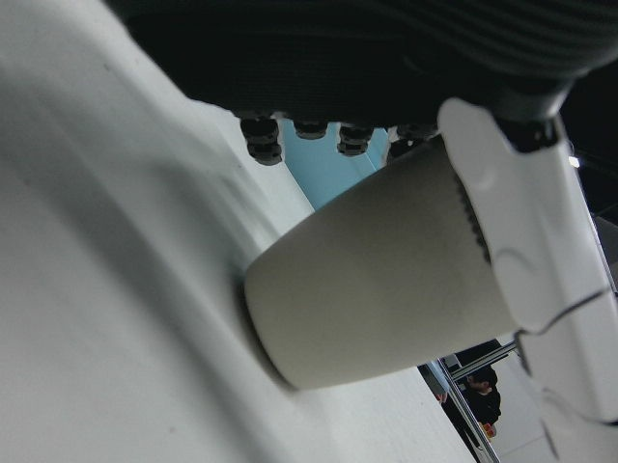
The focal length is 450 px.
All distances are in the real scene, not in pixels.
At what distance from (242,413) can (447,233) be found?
7.7 centimetres

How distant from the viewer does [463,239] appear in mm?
125

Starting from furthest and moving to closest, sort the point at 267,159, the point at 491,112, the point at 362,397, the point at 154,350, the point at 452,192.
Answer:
the point at 362,397, the point at 267,159, the point at 452,192, the point at 154,350, the point at 491,112

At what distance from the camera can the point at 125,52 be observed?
202 millimetres

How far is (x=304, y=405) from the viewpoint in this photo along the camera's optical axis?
0.172 meters

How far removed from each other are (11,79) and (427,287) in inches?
4.82

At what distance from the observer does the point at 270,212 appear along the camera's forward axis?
1.003 feet

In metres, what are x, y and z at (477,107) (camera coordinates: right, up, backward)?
(0.028, 0.021, -0.075)

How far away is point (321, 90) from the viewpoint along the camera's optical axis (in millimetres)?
87

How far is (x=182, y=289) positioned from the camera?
13.3cm

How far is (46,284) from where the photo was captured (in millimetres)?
85

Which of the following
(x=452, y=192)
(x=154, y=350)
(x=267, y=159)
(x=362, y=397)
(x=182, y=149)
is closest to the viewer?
(x=154, y=350)

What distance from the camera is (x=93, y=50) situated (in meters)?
0.169

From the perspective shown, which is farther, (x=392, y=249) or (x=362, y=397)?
(x=362, y=397)

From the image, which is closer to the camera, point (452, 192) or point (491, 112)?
point (491, 112)

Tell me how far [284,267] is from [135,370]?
0.216ft

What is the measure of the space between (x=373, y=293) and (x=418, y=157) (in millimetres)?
43

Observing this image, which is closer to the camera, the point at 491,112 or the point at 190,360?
the point at 491,112

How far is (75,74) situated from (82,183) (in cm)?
5.2

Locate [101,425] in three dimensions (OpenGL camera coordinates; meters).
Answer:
(-0.037, -0.035, -0.079)

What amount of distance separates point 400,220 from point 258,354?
7.0 cm

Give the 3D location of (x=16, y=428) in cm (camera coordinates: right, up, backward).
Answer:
(-4.3, -2.9, -6.5)

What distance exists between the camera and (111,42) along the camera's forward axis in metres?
0.193
